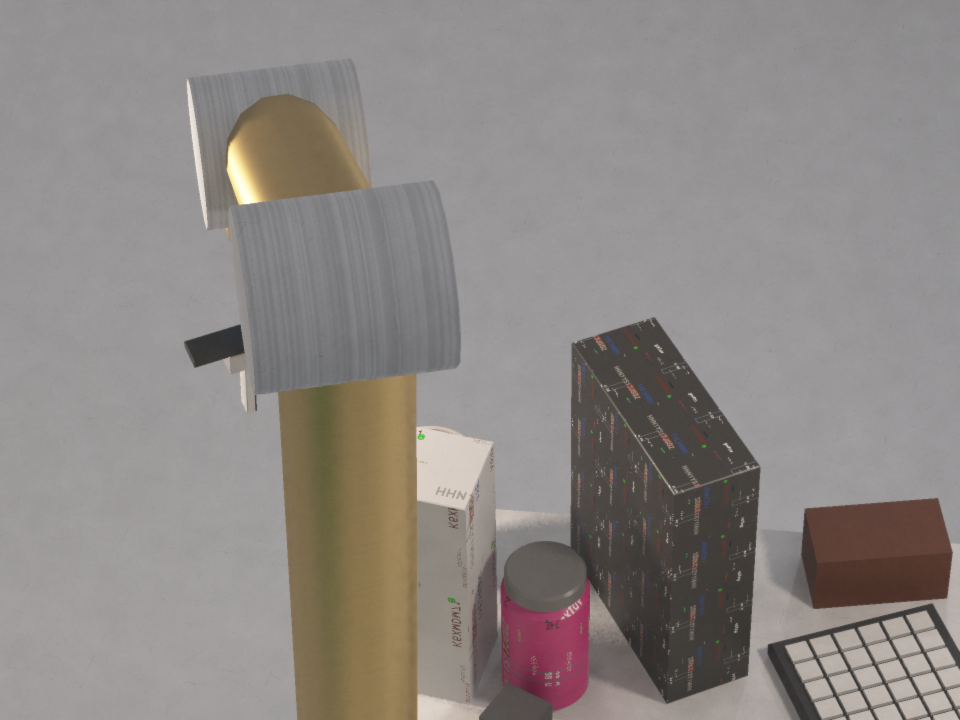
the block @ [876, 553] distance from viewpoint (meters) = 2.43
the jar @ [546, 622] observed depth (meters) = 2.32
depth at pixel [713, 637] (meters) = 2.36
